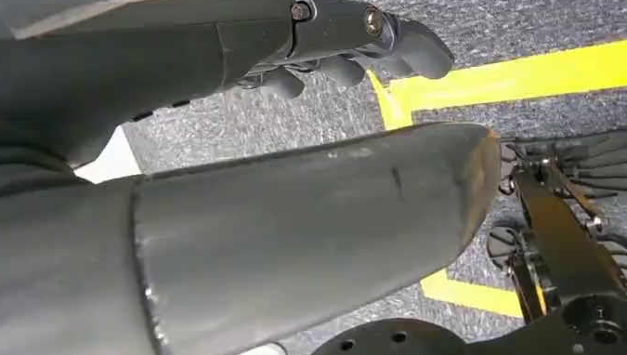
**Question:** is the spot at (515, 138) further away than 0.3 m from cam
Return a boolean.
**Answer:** True

